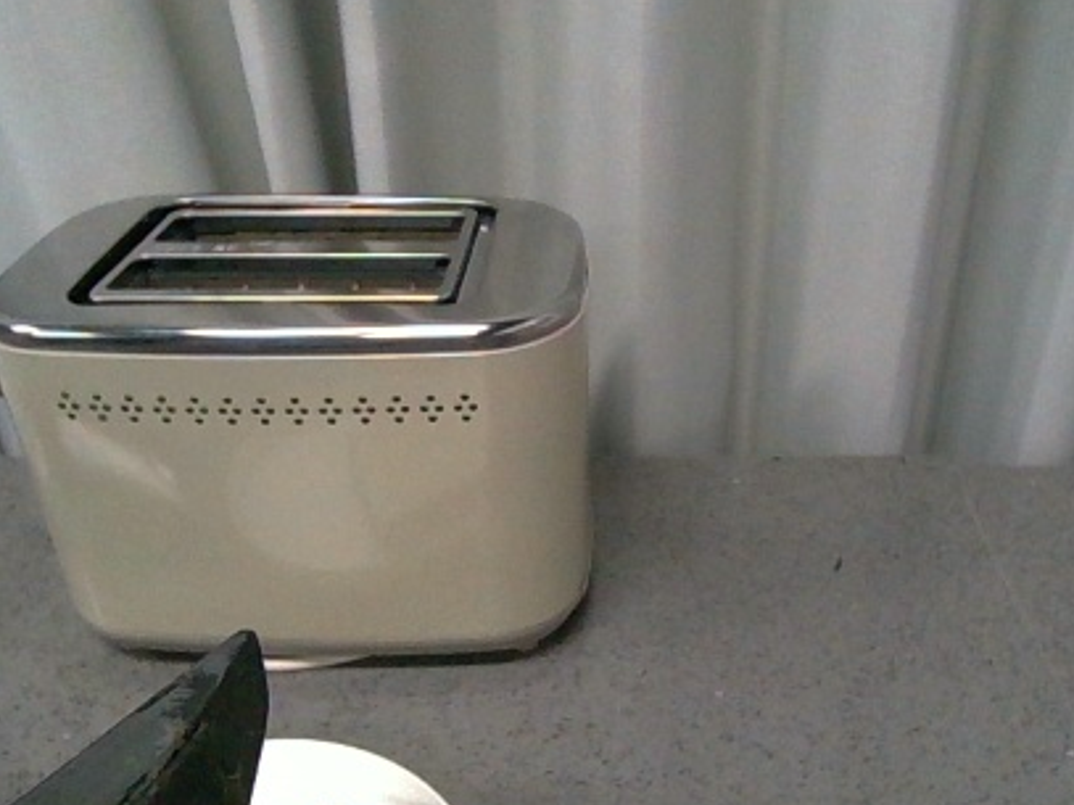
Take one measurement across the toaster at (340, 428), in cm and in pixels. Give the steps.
Real size ≈ 23.6 cm
Edge pixels: (19, 428), (587, 428)
Size in pixels = 587 − 19 = 568 px
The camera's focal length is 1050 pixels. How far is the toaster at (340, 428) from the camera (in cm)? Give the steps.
Depth = focal length × real size / size in pixels = 1050 × 23.6 / 568 = 43.6 cm
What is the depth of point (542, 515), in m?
0.46
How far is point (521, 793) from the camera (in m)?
0.44
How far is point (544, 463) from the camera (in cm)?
45.0
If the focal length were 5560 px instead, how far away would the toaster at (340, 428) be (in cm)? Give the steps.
Depth = focal length × real size / size in pixels = 5560 × 23.6 / 568 = 231.0 cm
